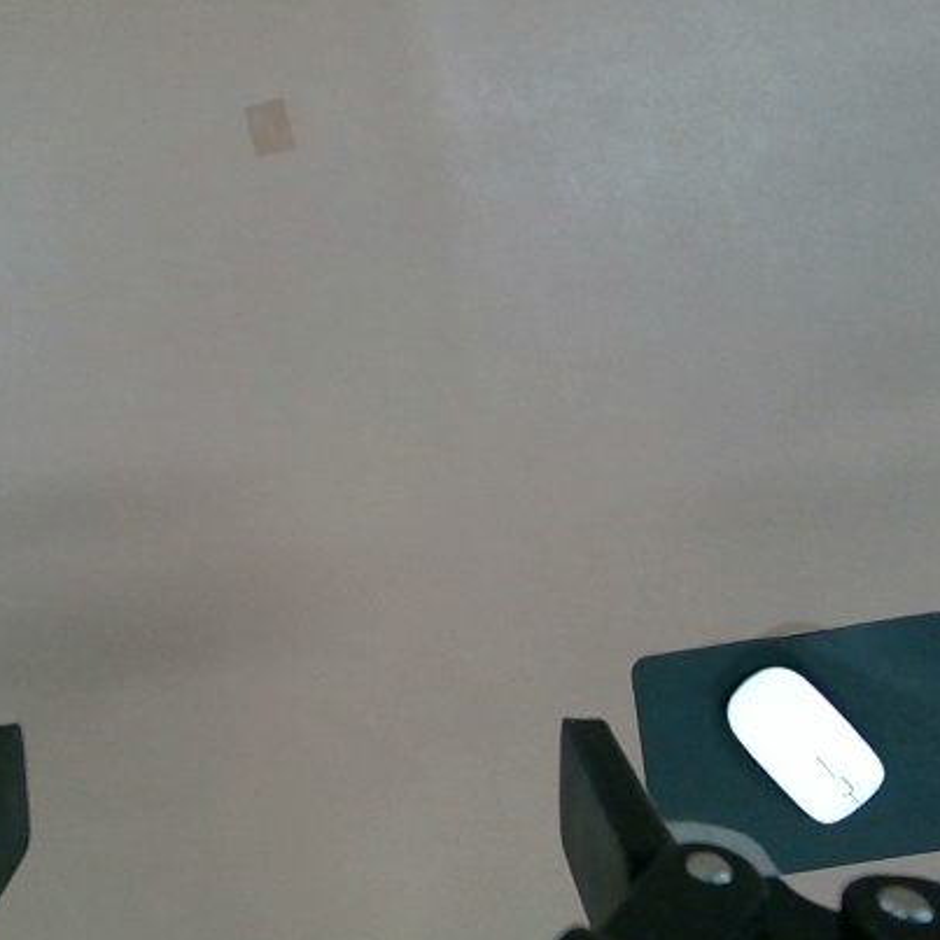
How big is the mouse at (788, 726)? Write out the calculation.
True size ≈ 10.8 cm
Endpoints: (745, 679), (861, 806)
Size in pixels = √((861 − 745)² + (806 − 679)²) = 172 px
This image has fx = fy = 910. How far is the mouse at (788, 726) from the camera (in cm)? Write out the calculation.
Distance = focal length × true size / size in pixels = 910 × 10.8 / 172 = 57.1 cm
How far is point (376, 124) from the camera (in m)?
0.529
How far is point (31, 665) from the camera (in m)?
0.567
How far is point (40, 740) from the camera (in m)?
0.572
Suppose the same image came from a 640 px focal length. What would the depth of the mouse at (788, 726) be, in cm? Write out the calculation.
Distance = focal length × true size / size in pixels = 640 × 10.8 / 172 = 40.2 cm
